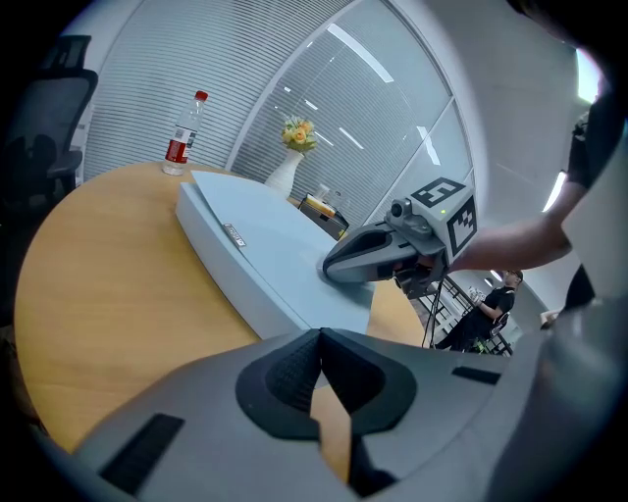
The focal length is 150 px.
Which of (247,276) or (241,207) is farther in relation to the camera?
(241,207)

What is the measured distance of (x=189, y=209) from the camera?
0.155m

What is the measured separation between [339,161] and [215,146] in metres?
0.723

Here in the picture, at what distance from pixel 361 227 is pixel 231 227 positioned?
0.566 feet

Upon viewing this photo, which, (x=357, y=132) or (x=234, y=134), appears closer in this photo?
(x=234, y=134)

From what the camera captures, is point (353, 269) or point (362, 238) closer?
point (353, 269)

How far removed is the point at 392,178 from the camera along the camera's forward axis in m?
1.044

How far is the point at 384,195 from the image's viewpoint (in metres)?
1.126

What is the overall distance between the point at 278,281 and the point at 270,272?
13 mm

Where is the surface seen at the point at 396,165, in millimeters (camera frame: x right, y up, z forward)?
(642, 686, 978)

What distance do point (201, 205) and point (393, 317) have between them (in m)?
0.440

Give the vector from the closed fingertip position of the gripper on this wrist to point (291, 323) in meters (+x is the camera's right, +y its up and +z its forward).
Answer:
(-0.026, -0.002, -0.001)

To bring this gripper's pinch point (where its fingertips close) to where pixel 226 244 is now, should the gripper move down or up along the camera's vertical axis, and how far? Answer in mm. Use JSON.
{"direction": "up", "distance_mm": 61}

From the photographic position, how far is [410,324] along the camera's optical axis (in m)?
0.346

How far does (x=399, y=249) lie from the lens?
14.9 centimetres

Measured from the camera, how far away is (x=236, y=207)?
18.9 cm

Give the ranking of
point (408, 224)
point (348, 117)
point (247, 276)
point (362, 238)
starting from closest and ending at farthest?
point (247, 276) → point (408, 224) → point (362, 238) → point (348, 117)

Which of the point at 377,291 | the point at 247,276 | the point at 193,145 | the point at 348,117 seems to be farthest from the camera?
the point at 348,117

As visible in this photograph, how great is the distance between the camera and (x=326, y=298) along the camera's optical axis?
0.491 feet

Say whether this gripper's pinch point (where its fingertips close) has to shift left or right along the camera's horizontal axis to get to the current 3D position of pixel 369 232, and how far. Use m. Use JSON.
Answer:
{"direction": "right", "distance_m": 0.066}

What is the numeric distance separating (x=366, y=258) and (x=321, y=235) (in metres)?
0.150

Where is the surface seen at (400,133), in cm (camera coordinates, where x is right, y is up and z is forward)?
(62.5, 86.7, 81.8)

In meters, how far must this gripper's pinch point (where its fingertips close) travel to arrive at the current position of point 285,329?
0.035

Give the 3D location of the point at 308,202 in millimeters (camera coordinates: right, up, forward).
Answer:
(-25, 189, 544)

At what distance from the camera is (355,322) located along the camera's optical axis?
0.145m

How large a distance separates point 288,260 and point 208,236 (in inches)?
3.68

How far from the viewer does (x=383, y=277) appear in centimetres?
15.8
